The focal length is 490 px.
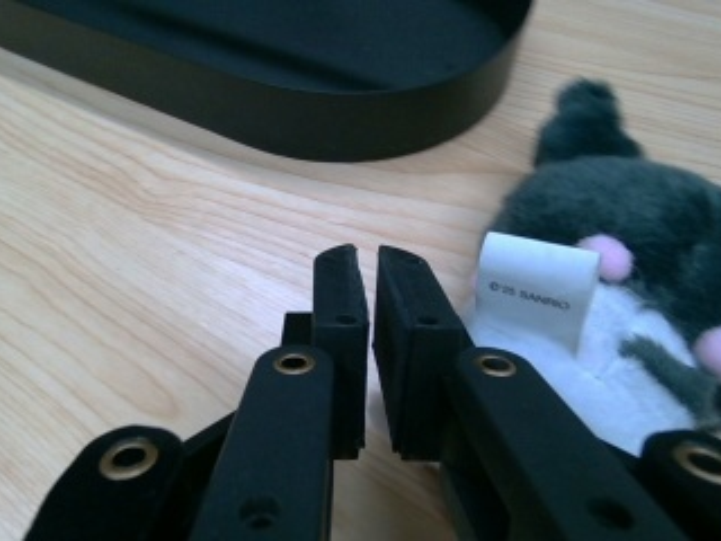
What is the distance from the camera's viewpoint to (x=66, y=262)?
0.151 m

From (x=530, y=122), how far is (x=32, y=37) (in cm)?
21.1

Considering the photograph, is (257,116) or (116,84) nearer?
(257,116)

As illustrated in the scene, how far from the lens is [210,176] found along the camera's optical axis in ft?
0.572

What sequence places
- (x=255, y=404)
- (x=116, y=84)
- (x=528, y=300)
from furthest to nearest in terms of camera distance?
(x=116, y=84) > (x=528, y=300) > (x=255, y=404)

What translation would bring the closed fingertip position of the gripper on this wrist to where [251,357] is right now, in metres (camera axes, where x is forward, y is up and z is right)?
(0.023, -0.018, -0.031)

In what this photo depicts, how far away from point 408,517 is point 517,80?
0.180 m

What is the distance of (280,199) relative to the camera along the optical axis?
0.556 feet

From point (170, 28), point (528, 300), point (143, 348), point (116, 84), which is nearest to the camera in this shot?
point (528, 300)

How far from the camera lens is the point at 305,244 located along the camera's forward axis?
0.159 meters

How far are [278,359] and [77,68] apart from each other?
195 millimetres

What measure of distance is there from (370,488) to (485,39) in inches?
7.84

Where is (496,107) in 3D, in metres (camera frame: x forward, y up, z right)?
(0.203, 0.067, 0.055)

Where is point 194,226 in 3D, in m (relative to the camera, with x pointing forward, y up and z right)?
(0.161, 0.015, -0.056)

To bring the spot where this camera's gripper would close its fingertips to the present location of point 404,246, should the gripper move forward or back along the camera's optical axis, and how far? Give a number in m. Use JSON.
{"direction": "forward", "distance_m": 0.047}

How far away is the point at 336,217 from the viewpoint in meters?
0.166

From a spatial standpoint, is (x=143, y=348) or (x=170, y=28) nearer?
(x=143, y=348)

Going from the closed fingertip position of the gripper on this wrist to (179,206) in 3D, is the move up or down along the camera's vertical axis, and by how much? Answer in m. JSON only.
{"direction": "up", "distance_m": 0.029}

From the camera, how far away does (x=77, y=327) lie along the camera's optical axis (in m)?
0.138

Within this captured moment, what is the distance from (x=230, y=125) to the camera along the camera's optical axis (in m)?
0.180

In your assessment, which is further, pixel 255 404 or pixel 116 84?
pixel 116 84

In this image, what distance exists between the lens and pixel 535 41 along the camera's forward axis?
0.765 feet

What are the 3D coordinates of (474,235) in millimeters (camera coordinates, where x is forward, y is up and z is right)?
(164, 11, 37)

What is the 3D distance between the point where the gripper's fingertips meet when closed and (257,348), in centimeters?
4.1

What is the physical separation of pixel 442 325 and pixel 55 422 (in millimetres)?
108

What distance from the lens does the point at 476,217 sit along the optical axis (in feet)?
0.552

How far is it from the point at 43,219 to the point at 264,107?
8.5 centimetres
